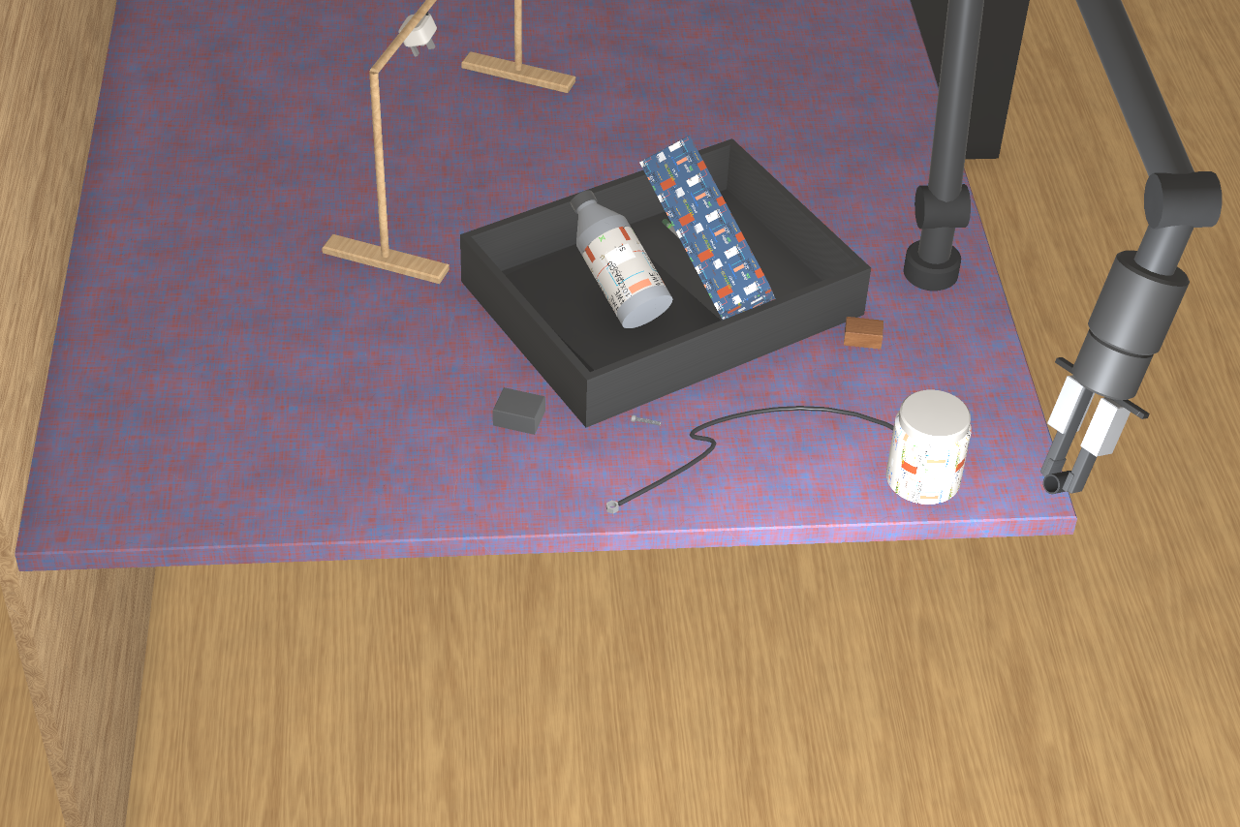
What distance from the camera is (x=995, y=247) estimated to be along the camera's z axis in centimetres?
381.2

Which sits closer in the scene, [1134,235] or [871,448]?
[871,448]

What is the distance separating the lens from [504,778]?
291.3 cm

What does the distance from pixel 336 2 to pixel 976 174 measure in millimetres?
1485

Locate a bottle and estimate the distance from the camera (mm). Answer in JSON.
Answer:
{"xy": [619, 262], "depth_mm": 2407}

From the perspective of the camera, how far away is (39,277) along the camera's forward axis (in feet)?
7.772

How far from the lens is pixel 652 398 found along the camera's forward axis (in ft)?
7.864

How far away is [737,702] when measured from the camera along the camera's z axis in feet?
9.918

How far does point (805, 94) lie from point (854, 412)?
64.5cm

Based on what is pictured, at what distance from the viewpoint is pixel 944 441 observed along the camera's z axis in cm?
222.0

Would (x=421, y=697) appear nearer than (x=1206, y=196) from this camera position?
No

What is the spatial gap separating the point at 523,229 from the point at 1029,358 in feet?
4.446

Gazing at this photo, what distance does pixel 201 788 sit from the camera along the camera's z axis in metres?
2.884

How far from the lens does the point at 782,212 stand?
2588 mm

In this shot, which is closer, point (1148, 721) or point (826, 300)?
point (826, 300)

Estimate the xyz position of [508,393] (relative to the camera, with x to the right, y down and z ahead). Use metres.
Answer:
(-0.129, -0.023, 2.363)

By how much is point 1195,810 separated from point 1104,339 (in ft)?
3.877

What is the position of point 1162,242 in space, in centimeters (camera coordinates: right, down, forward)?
(51.4, -16.2, 193.9)
